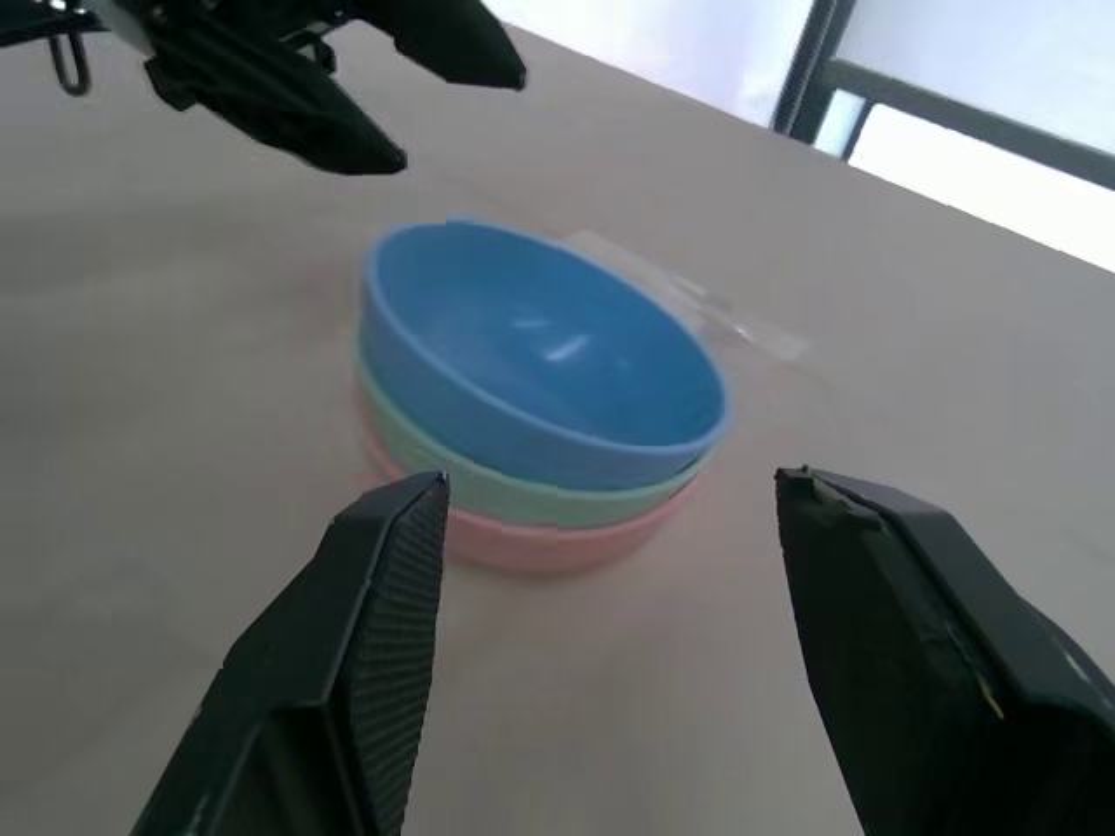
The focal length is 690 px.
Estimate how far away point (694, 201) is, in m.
0.56
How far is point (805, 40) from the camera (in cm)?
89.2
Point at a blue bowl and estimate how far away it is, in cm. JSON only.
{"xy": [532, 361], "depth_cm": 30.6}
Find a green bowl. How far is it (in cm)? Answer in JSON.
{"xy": [500, 497], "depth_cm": 21.8}
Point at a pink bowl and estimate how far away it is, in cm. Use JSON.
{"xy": [485, 540], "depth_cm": 23.6}
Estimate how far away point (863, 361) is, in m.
0.42
